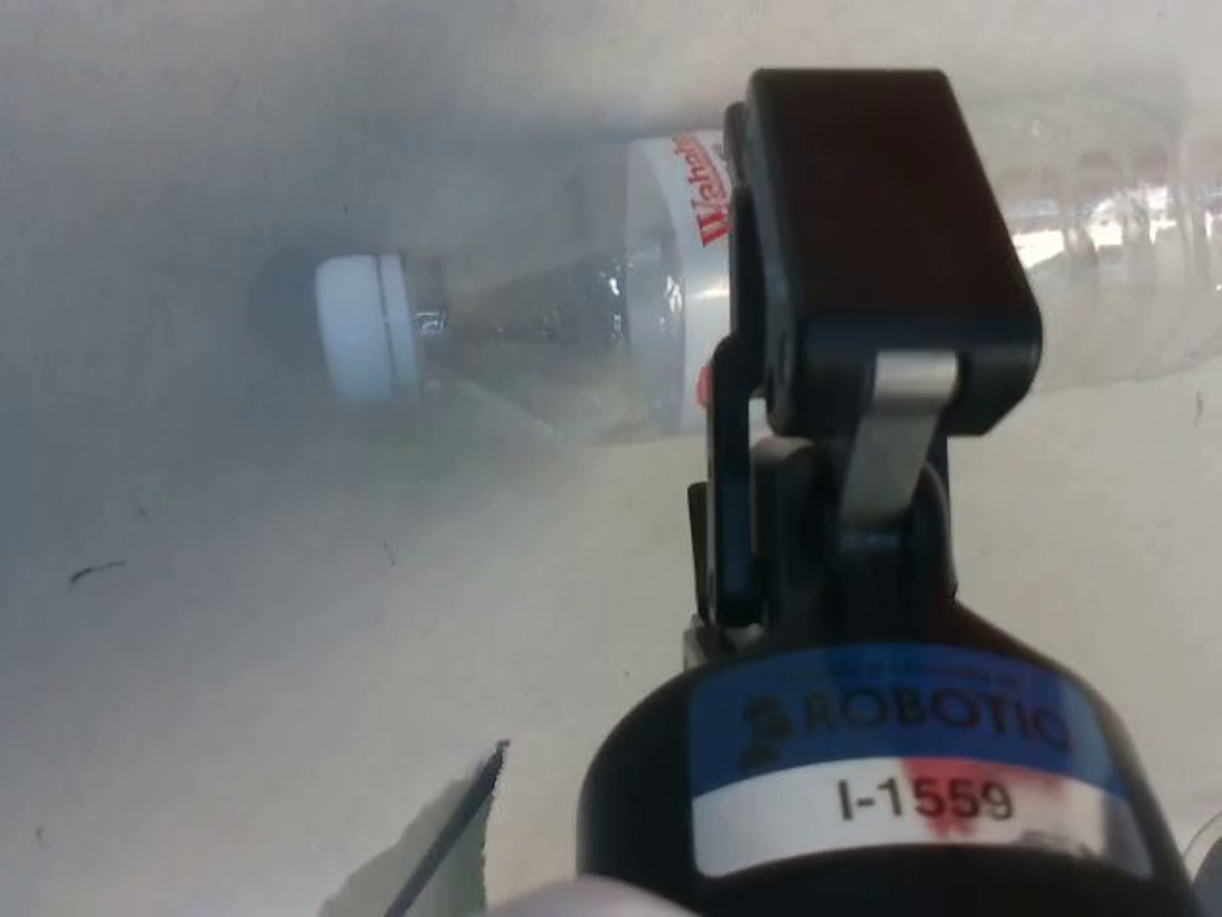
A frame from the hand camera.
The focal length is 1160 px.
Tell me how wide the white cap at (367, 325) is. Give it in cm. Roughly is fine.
2 centimeters, roughly.

